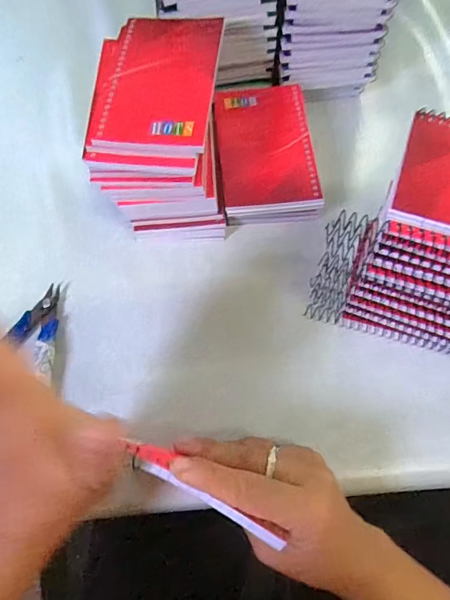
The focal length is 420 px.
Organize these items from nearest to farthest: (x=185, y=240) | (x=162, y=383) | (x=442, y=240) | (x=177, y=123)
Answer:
(x=442, y=240) → (x=177, y=123) → (x=162, y=383) → (x=185, y=240)

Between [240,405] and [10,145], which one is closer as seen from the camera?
[240,405]

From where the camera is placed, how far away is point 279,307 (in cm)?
34.9

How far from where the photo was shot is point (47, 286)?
0.365 m

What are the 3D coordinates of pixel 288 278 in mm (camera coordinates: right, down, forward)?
(54, -19, 354)

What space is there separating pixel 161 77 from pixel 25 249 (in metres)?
0.196

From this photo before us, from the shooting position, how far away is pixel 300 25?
0.359 m

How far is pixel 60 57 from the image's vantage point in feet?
1.587

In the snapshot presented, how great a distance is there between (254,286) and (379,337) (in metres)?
0.109

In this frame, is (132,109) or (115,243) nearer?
(132,109)

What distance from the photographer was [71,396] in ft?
1.058

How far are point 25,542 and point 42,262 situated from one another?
238 millimetres

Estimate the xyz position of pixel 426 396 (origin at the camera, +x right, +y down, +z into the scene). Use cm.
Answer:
(15.4, 7.4, 31.9)

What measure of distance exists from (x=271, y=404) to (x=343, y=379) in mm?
61

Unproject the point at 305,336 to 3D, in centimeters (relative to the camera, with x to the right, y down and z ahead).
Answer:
(6.6, 2.9, 34.0)

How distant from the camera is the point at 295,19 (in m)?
0.355

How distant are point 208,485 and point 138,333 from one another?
0.160 meters

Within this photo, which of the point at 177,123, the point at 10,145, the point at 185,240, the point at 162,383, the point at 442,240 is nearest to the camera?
the point at 442,240

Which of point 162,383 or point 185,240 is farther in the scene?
point 185,240

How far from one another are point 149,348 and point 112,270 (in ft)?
0.273

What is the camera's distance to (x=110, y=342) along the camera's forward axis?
0.348m

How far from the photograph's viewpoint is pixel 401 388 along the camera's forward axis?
1.055ft

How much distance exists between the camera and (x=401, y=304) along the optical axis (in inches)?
12.00
